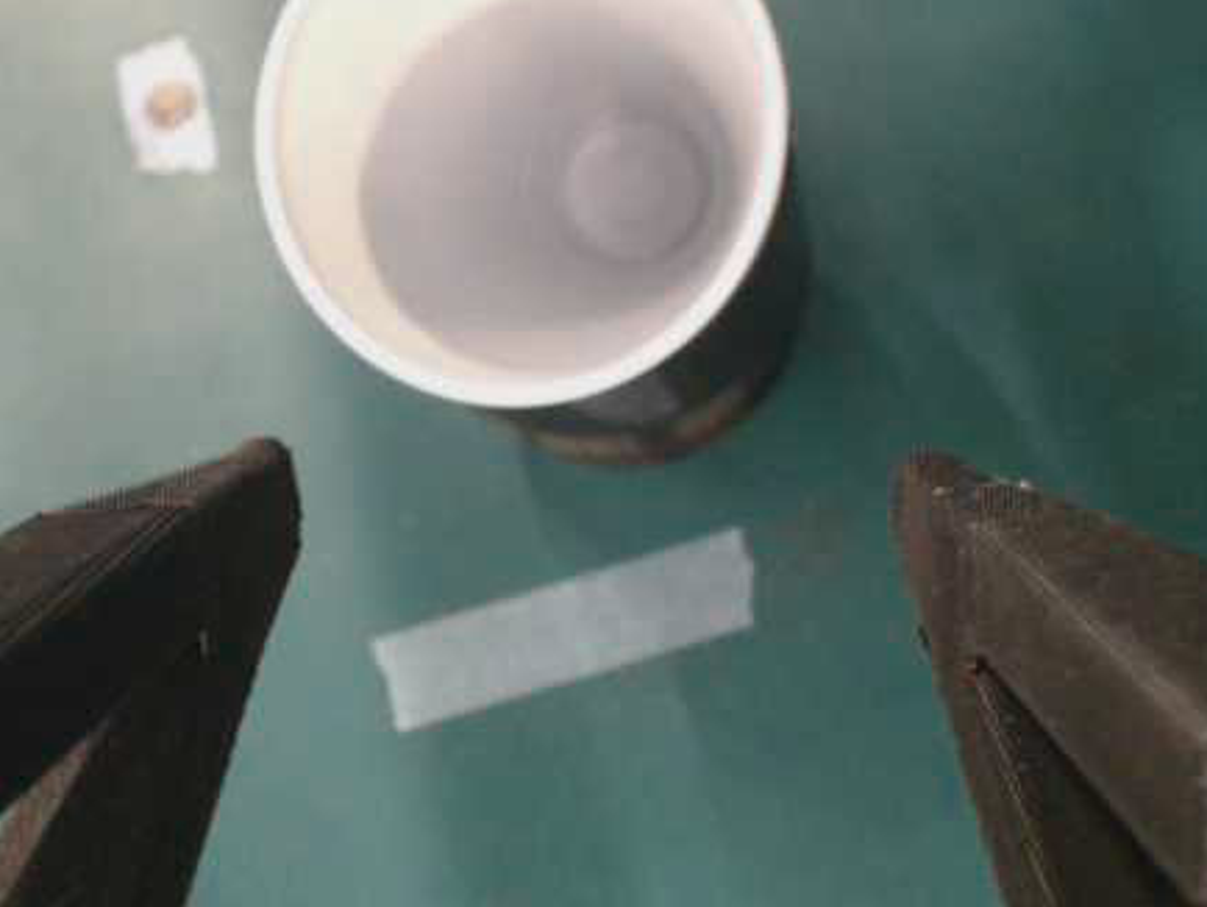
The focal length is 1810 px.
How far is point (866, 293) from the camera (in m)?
0.336
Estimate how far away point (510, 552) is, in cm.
33.6
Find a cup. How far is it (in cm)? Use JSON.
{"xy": [524, 132], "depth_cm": 32.4}
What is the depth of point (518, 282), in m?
0.315
